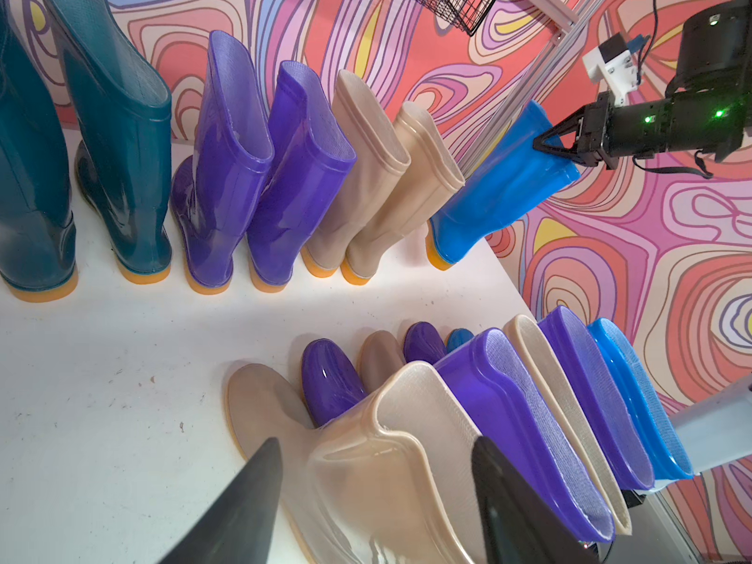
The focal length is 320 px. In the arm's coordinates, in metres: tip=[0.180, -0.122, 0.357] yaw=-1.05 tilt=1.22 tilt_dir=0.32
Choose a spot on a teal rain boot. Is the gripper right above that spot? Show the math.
Teal rain boot: pixel (16, 224)
Spot straight below the gripper: (221, 529)
Error right in the picture ≈ -0.241 m
Error up in the picture ≈ 0.188 m
Picture right, in the arm's axes = (cos(yaw), sin(yaw)) = (cos(-1.05), sin(-1.05)) = (0.498, -0.867)
Picture up, in the arm's axes = (-sin(yaw), cos(yaw)) = (0.867, 0.498)
Move = error right × picture right + error up × picture up = -0.241 × (0.498, -0.867) + 0.188 × (0.867, 0.498) = (0.043, 0.303) m
New position = tip + move = (0.180, -0.122) + (0.043, 0.303) = (0.223, 0.181) m
Distance to move = √(0.043² + 0.303²) = 0.306 m
Lined up (within 0.02 m)? 0.306 ≥ 0.02, so no
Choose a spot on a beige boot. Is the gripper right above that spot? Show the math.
Beige boot: pixel (433, 179)
Spot straight below the gripper: (221, 529)
Error right in the picture ≈ 0.136 m
Error up in the picture ≈ 0.343 m
Picture right, in the arm's axes = (cos(yaw), sin(yaw)) = (cos(-1.05), sin(-1.05)) = (0.498, -0.867)
Picture up, in the arm's axes = (-sin(yaw), cos(yaw)) = (0.867, 0.498)
Move = error right × picture right + error up × picture up = 0.136 × (0.498, -0.867) + 0.343 × (0.867, 0.498) = (0.365, 0.053) m
New position = tip + move = (0.180, -0.122) + (0.365, 0.053) = (0.545, -0.069) m
Distance to move = √(0.365² + 0.053²) = 0.369 m
Lined up (within 0.02 m)? 0.369 ≥ 0.02, so no
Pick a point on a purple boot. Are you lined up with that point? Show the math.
Purple boot: pixel (220, 179)
Spot straight below the gripper: (221, 529)
Error right in the picture ≈ -0.098 m
Error up in the picture ≈ 0.234 m
Picture right, in the arm's axes = (cos(yaw), sin(yaw)) = (cos(-1.05), sin(-1.05)) = (0.498, -0.867)
Picture up, in the arm's axes = (-sin(yaw), cos(yaw)) = (0.867, 0.498)
Move = error right × picture right + error up × picture up = -0.098 × (0.498, -0.867) + 0.234 × (0.867, 0.498) = (0.154, 0.201) m
New position = tip + move = (0.180, -0.122) + (0.154, 0.201) = (0.334, 0.079) m
Distance to move = √(0.154² + 0.201²) = 0.253 m
Lined up (within 0.02 m)? 0.253 ≥ 0.02, so no
